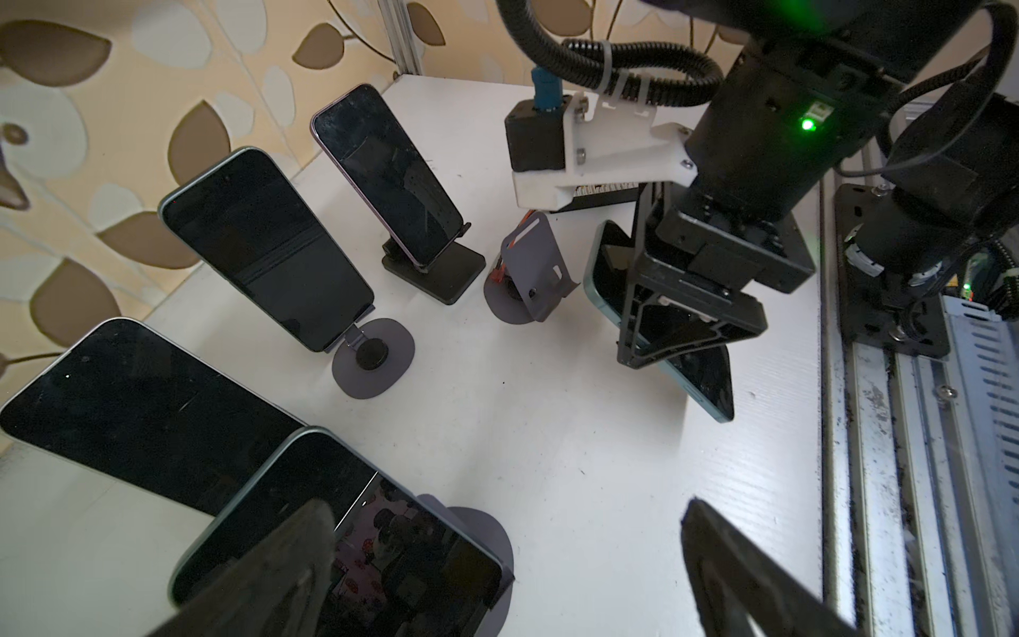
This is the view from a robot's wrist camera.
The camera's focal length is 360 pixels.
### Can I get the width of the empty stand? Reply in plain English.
I'd estimate 96 mm.

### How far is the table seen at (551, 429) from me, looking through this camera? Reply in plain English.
I'd say 306 mm.

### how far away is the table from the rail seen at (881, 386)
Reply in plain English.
About 271 mm.

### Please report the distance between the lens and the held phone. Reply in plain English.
About 232 mm.

